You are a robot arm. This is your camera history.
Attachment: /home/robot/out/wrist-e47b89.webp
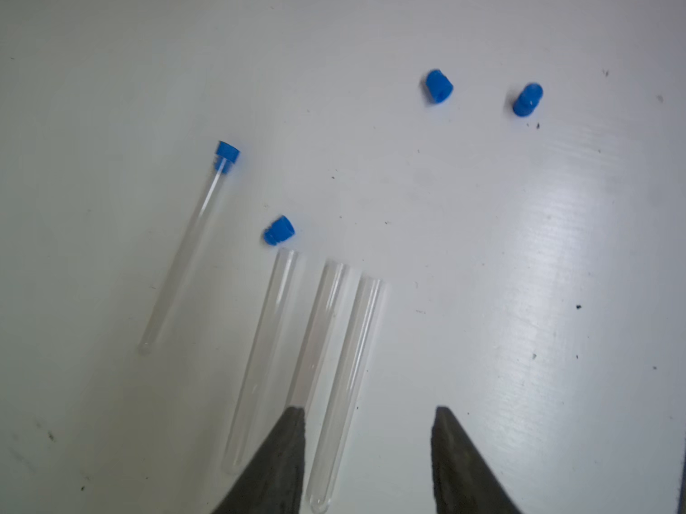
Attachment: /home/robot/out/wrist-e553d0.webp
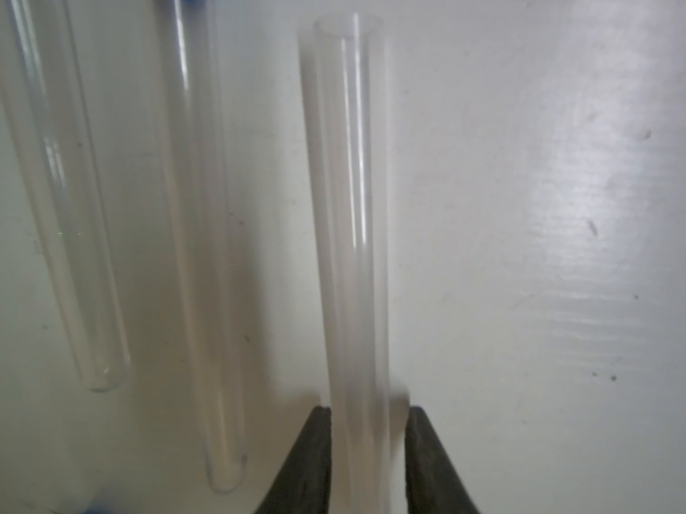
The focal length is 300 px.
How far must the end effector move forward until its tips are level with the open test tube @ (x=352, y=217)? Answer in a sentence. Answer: In the pointing direction, the distance still to close between the jaws and the open test tube @ (x=352, y=217) is 17 mm.
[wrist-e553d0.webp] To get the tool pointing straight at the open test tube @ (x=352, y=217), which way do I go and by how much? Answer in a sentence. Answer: Lining up the fingers on the open test tube @ (x=352, y=217) means moving them 5 mm left and 58 mm up.
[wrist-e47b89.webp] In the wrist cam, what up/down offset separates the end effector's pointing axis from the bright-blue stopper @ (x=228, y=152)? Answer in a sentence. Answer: In the gripper frame, the vertical correction needed to align with the bright-blue stopper @ (x=228, y=152) is 45 mm up.
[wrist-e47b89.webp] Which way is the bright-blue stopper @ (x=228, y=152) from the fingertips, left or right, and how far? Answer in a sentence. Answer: Seen from the wrist camera, the bright-blue stopper @ (x=228, y=152) is offset from the fingertips by 111 mm left.
